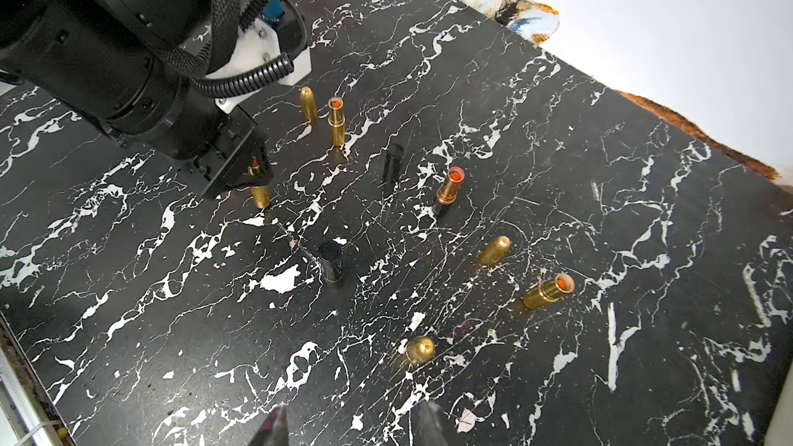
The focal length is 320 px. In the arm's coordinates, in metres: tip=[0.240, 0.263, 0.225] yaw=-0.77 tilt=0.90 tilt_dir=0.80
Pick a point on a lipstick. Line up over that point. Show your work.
Lipstick: pixel (259, 194)
Going straight down, the gripper lands at: (357, 407)
Gap right in the image ≈ -0.105 m
Gap up in the image ≈ 0.189 m
Image right, in the arm's axes = (cos(yaw), sin(yaw)) = (cos(-0.77), sin(-0.77)) = (0.718, -0.696)
Image up, in the arm's axes = (-sin(yaw), cos(yaw)) = (0.696, 0.718)
Move = gap right * image right + gap up * image up = -0.105 * (0.718, -0.696) + 0.189 * (0.696, 0.718) = (0.056, 0.209) m
Target = tip + move = (0.240, 0.263) + (0.056, 0.209) = (0.296, 0.472) m
Distance to move = sqrt(0.056^2 + 0.209^2) = 0.216 m
Lined up already (within 0.02 m)? 0.216 >= 0.02, so no
